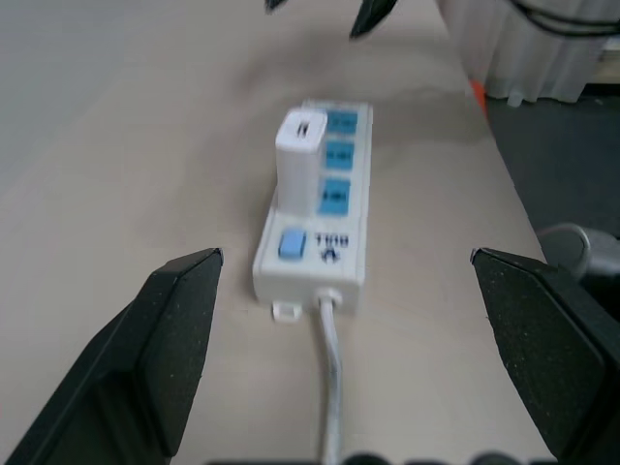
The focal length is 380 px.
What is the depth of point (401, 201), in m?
0.269
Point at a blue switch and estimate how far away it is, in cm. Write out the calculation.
Location: (294, 236)
Edge pixels: (280, 241), (303, 246)
Apparent size = sqrt((303 - 280)^2 + (246 - 241)^2) = 24 px
Physical size ≈ 1.2 cm
Depth = focal length * physical size / apparent size = 380 * 1.2 / 24 = 19.0 cm
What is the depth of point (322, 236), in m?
0.203
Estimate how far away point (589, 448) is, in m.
0.062
